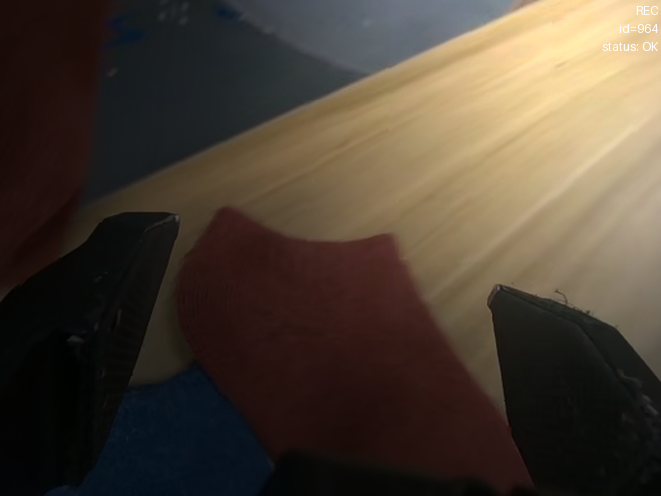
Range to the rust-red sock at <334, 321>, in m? 0.179m.
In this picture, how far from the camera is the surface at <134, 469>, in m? 0.145m.
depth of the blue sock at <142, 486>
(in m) 0.143m.
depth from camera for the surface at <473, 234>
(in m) 0.215m.
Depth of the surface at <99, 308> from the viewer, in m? 0.064m.
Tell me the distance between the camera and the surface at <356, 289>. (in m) 0.187m.
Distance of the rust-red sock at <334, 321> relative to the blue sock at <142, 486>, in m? 0.079m.
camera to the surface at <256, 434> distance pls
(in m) 0.156m.
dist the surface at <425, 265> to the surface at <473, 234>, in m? 0.030m.
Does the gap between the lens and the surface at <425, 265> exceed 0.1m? Yes.
